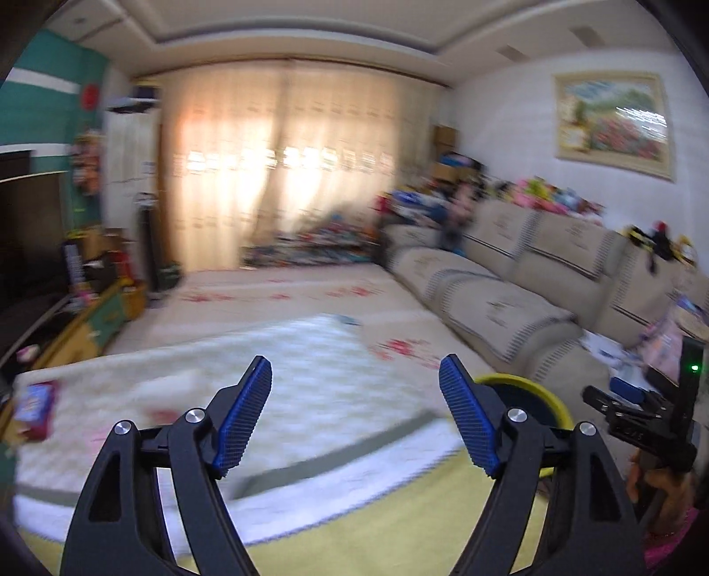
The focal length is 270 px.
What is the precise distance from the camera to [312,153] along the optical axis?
8.123 feet

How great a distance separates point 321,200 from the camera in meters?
2.713

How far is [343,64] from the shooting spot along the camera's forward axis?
208.0 cm

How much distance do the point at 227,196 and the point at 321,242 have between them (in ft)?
3.517

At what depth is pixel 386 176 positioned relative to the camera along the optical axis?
2.759m

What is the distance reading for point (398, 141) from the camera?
102.62 inches

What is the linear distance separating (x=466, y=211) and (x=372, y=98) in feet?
5.050

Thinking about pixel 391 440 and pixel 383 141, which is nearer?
pixel 391 440

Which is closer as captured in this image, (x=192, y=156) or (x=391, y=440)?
(x=391, y=440)

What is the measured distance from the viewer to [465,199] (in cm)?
225.7

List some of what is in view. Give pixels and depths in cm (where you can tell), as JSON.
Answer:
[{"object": "television", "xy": [27, 248]}, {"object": "cloth-covered table", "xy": [310, 399], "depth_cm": 32.6}]

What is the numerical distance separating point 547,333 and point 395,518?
1.133m

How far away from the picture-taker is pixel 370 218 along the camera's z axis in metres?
2.895

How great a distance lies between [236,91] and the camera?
6.426ft

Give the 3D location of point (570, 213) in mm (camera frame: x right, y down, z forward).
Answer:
(1468, -532, 1343)

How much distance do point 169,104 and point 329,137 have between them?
1.746 meters

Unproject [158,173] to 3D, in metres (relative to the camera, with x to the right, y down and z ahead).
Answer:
(-1.854, -1.146, 1.948)

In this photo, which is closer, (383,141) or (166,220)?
(166,220)
